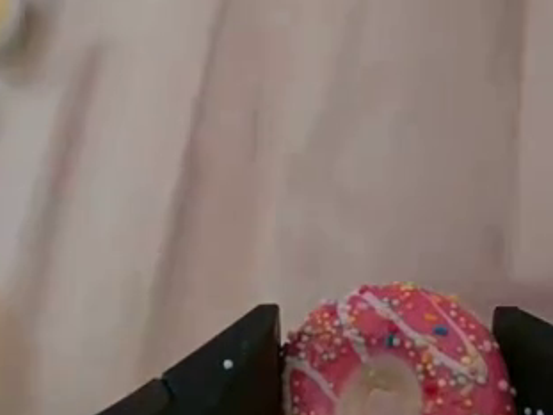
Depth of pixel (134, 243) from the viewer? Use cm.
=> That's 24.5 cm.
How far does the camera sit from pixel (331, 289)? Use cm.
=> It's 19.3 cm away.
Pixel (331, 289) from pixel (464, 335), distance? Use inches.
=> I get 4.1 in.
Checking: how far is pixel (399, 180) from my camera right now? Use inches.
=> 7.6 in or so.
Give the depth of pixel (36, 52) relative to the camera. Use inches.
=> That's 12.8 in.
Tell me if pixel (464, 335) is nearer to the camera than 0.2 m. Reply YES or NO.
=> YES
